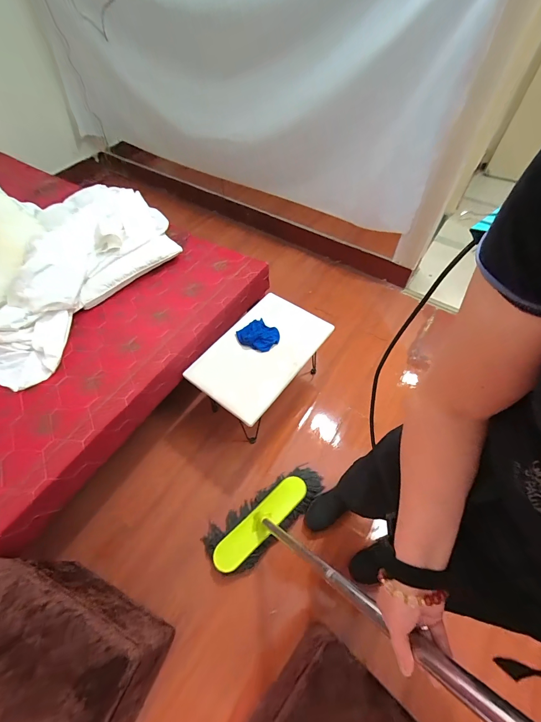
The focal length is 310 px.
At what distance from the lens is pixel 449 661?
0.329m

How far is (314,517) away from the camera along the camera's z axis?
1071 mm

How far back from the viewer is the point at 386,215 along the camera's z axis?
4.280 ft

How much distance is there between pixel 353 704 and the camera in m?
0.586

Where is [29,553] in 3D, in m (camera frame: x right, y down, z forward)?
(-0.730, 0.582, 0.948)

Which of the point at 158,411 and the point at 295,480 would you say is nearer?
the point at 295,480

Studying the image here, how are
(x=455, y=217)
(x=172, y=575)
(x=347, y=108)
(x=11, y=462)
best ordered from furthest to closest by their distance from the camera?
(x=455, y=217), (x=347, y=108), (x=172, y=575), (x=11, y=462)

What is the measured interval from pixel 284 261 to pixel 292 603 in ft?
5.093

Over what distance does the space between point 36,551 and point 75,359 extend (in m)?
0.601

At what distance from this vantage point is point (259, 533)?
3.282 feet

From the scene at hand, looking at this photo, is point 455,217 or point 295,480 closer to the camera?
point 295,480

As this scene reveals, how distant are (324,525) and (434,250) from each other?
1502 mm

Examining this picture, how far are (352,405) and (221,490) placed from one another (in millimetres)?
627

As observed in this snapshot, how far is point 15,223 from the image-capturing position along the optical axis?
3.588 ft

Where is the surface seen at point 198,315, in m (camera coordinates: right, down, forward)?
(-0.250, -0.156, 1.079)

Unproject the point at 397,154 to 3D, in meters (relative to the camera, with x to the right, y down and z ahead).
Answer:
(0.449, -0.729, 1.108)

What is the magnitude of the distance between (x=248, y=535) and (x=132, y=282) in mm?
961

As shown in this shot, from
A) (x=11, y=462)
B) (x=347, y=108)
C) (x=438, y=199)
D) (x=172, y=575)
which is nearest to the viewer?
(x=11, y=462)

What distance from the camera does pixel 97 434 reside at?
869mm

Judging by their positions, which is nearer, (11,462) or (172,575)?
(11,462)

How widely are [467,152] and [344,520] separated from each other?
1363mm

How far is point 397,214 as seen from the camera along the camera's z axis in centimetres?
129.3

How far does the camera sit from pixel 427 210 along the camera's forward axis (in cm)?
128.1
